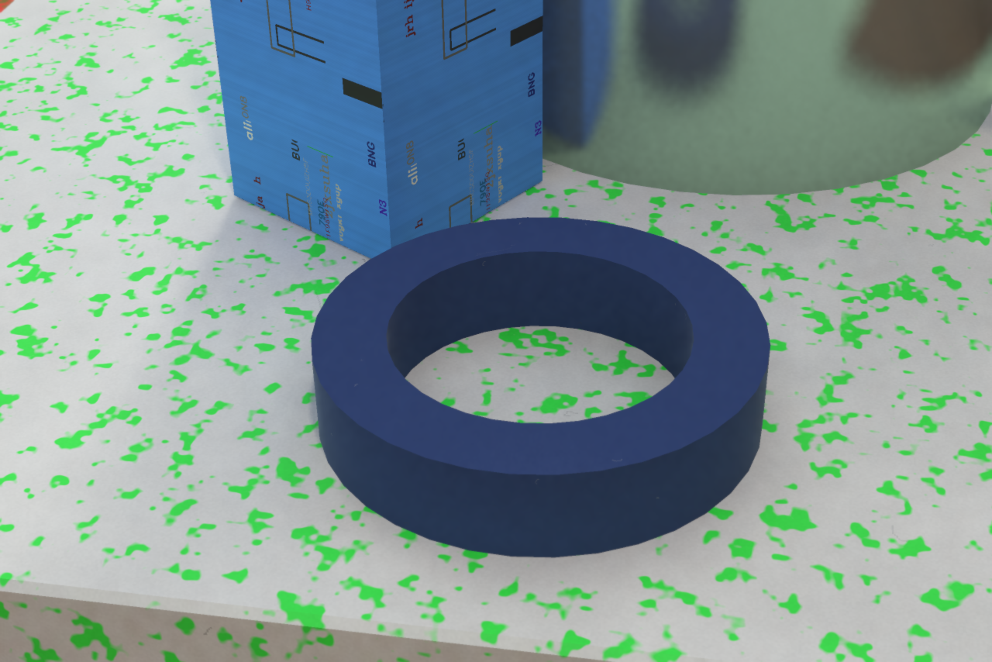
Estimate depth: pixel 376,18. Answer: 41.1 centimetres
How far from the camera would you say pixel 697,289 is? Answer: 39.9 centimetres
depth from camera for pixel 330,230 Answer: 46.6 centimetres
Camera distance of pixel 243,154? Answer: 47.9 centimetres
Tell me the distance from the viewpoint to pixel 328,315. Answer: 39.2 centimetres
